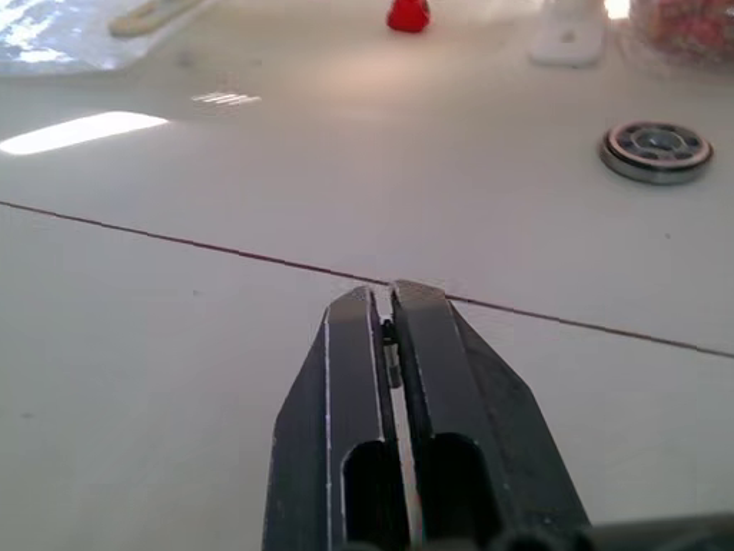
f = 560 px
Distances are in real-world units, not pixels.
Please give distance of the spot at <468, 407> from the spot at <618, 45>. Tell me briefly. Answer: It comes to 39.8 centimetres.
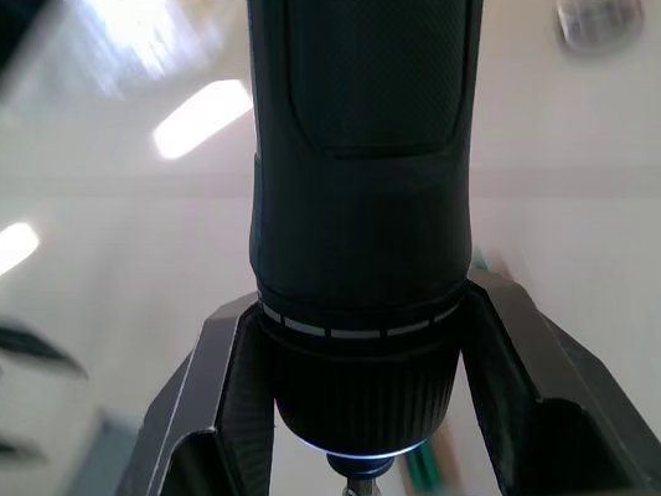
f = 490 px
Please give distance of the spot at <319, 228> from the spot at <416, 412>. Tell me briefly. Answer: It comes to 3.9 centimetres.
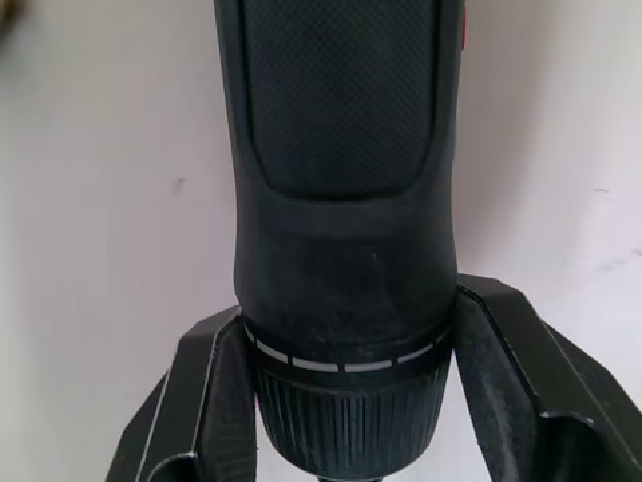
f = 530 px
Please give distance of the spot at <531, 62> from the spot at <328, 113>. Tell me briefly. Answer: It comes to 4.8 centimetres.
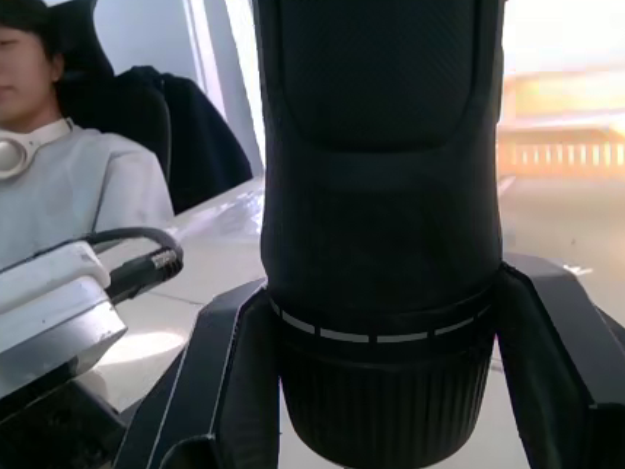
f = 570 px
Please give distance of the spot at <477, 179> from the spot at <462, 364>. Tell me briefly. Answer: It comes to 2.8 centimetres.
